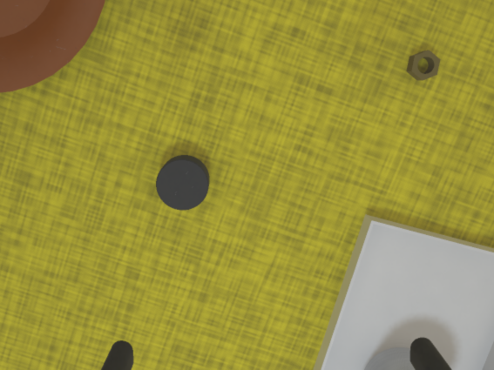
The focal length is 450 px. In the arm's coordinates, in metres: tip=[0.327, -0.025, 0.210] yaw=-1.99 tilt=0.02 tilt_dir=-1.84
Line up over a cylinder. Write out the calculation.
Cylinder: pixel (183, 182)
Going straight down, the gripper lands at: (247, 205)
Error right in the picture ≈ -0.047 m
Error up in the picture ≈ 0.025 m
Picture right, in the arm's axes = (cos(yaw), sin(yaw)) = (cos(-1.99), sin(-1.99)) = (-0.407, -0.913)
Picture up, in the arm's axes = (-sin(yaw), cos(yaw)) = (0.913, -0.407)
Move = error right * picture right + error up * picture up = -0.047 * (-0.407, -0.913) + 0.025 * (0.913, -0.407) = (0.042, 0.033) m
Goal = tip + move = (0.327, -0.025) + (0.042, 0.033) = (0.369, 0.008) m
Length of the move = sqrt(0.042^2 + 0.033^2) = 0.053 m
Lined up already (within 0.02 m)? 0.053 >= 0.02, so no
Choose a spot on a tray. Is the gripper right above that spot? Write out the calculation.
Tray: pixel (419, 299)
Going straight down, the gripper lands at: (247, 205)
Error right in the picture ≈ 0.141 m
Error up in the picture ≈ -0.082 m
Picture right, in the arm's axes = (cos(yaw), sin(yaw)) = (cos(-1.99), sin(-1.99)) = (-0.407, -0.913)
Picture up, in the arm's axes = (-sin(yaw), cos(yaw)) = (0.913, -0.407)
Move = error right * picture right + error up * picture up = 0.141 * (-0.407, -0.913) + (-0.082) * (0.913, -0.407) = (-0.132, -0.095) m
Goal = tip + move = (0.327, -0.025) + (-0.132, -0.095) = (0.195, -0.120) m
Length of the move = sqrt((-0.132)^2 + (-0.095)^2) = 0.163 m
Lined up (within 0.02 m)? 0.163 >= 0.02, so no
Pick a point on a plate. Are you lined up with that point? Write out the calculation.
Plate: pixel (22, 15)
Going straight down, the gripper lands at: (247, 205)
Error right in the picture ≈ -0.161 m
Error up in the picture ≈ 0.148 m
Picture right, in the arm's axes = (cos(yaw), sin(yaw)) = (cos(-1.99), sin(-1.99)) = (-0.407, -0.913)
Picture up, in the arm's axes = (-sin(yaw), cos(yaw)) = (0.913, -0.407)
Move = error right * picture right + error up * picture up = -0.161 * (-0.407, -0.913) + 0.148 * (0.913, -0.407) = (0.201, 0.087) m
Goal = tip + move = (0.327, -0.025) + (0.201, 0.087) = (0.528, 0.062) m
Length of the move = sqrt(0.201^2 + 0.087^2) = 0.219 m
Lined up (within 0.02 m)? 0.219 >= 0.02, so no
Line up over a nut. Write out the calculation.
Nut: pixel (430, 69)
Going straight down, the gripper lands at: (247, 205)
Error right in the picture ≈ 0.138 m
Error up in the picture ≈ 0.104 m
Picture right, in the arm's axes = (cos(yaw), sin(yaw)) = (cos(-1.99), sin(-1.99)) = (-0.407, -0.913)
Picture up, in the arm's axes = (-sin(yaw), cos(yaw)) = (0.913, -0.407)
Move = error right * picture right + error up * picture up = 0.138 * (-0.407, -0.913) + 0.104 * (0.913, -0.407) = (0.039, -0.168) m
Goal = tip + move = (0.327, -0.025) + (0.039, -0.168) = (0.366, -0.193) m
Length of the move = sqrt(0.039^2 + (-0.168)^2) = 0.172 m
Lined up already (within 0.02 m)? 0.172 >= 0.02, so no
